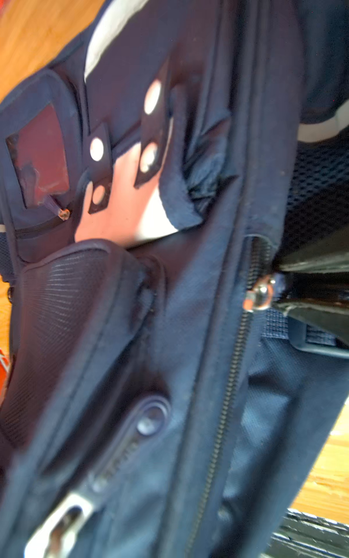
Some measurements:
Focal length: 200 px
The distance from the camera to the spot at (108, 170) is 15.1 cm.
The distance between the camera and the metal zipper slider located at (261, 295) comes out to 7.4 cm.
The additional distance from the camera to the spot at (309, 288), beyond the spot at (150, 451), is 2.2 cm.
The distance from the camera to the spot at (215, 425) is 7.0 cm.
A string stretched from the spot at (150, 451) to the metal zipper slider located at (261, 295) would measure 6.3 cm.
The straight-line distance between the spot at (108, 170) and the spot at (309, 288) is 15.0 cm.
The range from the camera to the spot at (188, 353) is 7.0 cm.
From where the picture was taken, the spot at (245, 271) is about 7.5 cm away.
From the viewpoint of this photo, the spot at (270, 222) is 7.6 cm away.
